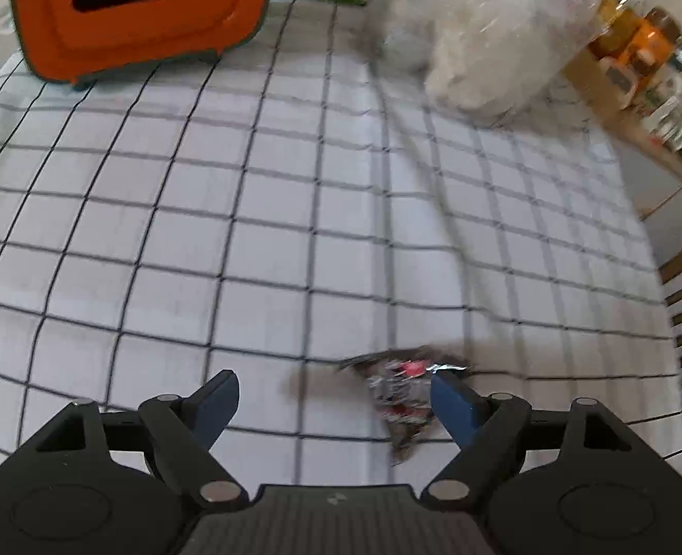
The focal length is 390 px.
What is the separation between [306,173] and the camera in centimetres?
24.5

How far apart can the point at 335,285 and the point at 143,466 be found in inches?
5.36

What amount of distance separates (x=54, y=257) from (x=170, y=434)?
16.2cm

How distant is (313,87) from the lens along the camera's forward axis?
287 millimetres

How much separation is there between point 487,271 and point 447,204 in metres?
0.06

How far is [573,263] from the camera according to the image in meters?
0.28

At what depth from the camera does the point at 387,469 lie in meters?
0.18

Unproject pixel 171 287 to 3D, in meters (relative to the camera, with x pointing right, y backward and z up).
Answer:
(-0.088, -0.188, -0.005)

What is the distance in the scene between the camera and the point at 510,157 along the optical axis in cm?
32.2

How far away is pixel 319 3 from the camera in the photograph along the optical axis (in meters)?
0.36

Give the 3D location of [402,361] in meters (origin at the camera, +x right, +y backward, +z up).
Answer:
(0.033, -0.204, -0.045)

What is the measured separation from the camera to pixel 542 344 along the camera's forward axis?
0.24 meters

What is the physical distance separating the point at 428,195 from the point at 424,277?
0.212ft

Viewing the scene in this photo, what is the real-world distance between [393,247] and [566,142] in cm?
30.2

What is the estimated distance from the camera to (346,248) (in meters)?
0.23

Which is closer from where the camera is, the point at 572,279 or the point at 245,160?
the point at 245,160

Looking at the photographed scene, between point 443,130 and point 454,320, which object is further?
point 443,130

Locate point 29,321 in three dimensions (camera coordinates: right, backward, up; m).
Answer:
(-0.163, -0.155, -0.022)

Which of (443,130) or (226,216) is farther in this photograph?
(443,130)

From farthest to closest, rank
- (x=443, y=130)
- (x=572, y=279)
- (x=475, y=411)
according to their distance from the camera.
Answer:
(x=443, y=130) > (x=572, y=279) > (x=475, y=411)

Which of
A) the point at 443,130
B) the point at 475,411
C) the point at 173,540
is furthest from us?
the point at 443,130

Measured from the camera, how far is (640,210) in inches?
22.48

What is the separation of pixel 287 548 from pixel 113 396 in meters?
0.15
